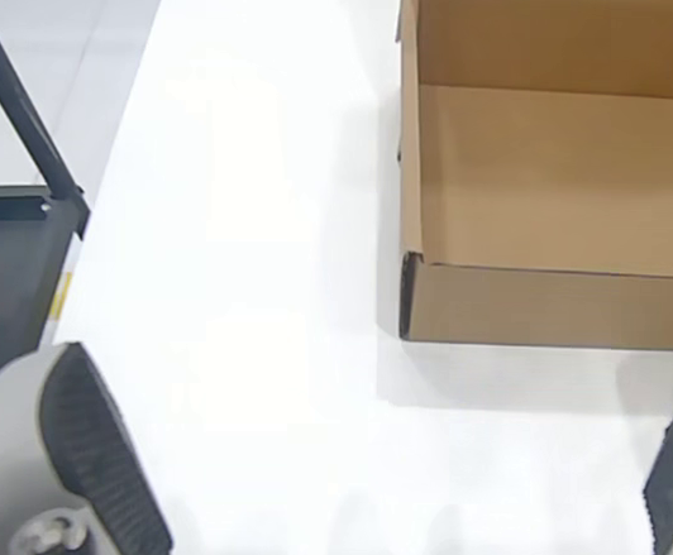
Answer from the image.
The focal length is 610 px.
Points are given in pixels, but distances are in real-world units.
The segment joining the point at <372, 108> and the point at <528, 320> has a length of 0.196m.
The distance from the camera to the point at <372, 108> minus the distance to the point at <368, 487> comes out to 0.154m.
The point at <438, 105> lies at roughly 0.406m from the camera.
